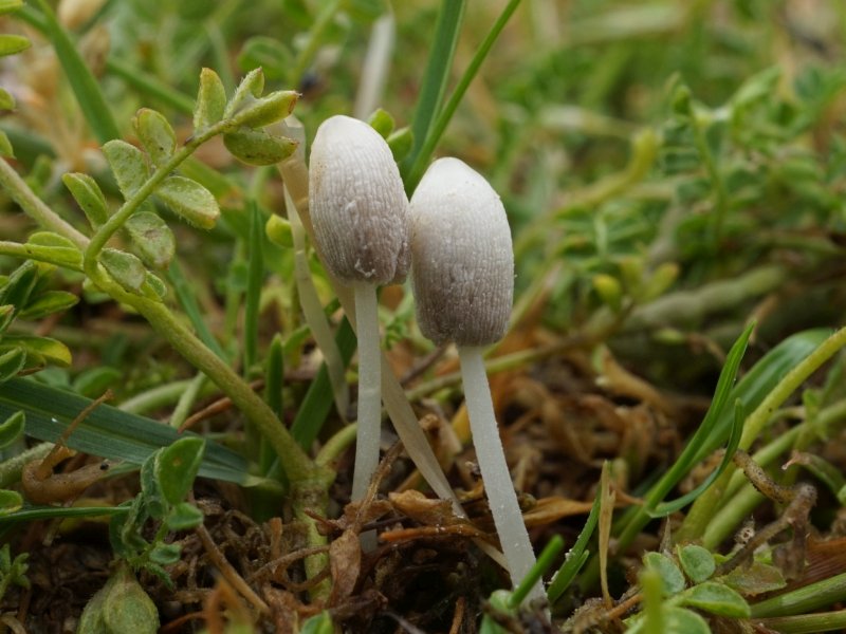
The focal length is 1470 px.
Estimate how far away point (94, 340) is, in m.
0.187
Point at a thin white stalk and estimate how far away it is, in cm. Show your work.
Position in the image: (496, 468)
Endpoints: (464, 346), (530, 599)
Span in the image = sqrt((530 - 464)**2 + (599 - 346)**2) = 261 px
Physical span ~ 2.5 cm
Distance = focal length * physical span / span in the image = 1470 * 2.5 / 261 = 14.1 cm
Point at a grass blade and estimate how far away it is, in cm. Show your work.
Position in the image: (253, 287)
Endpoints: (249, 376), (257, 205)
Span in the image = sqrt((257 - 249)**2 + (376 - 205)**2) = 171 px
Physical span ~ 1.8 cm
Distance = focal length * physical span / span in the image = 1470 * 1.8 / 171 = 15.5 cm
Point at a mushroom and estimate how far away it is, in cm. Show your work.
Position in the image: (470, 317)
Endpoints: (444, 159), (533, 596)
Span in the image = sqrt((533 - 444)**2 + (596 - 159)**2) = 446 px
Physical span ~ 4.1 cm
Distance = focal length * physical span / span in the image = 1470 * 4.1 / 446 = 13.5 cm
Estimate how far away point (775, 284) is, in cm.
19.8
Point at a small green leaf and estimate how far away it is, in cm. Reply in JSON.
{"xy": [258, 146], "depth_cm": 13.2}
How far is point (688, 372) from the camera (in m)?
0.196
